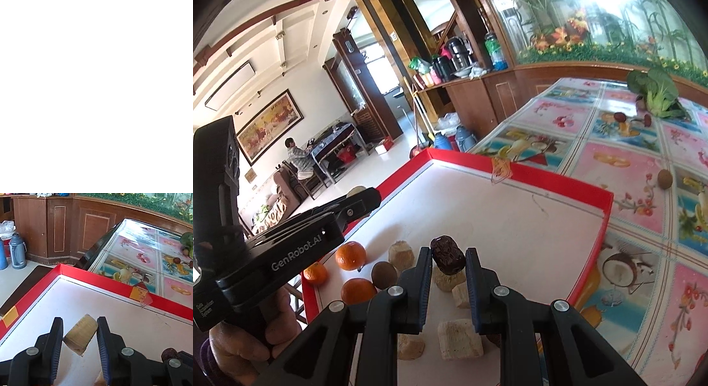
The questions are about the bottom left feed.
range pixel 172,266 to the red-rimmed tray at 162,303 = 0.215 m
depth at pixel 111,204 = 1.186 m
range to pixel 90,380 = 0.146 m
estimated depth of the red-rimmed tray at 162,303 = 0.233 m
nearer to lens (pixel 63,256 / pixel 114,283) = pixel 114,283
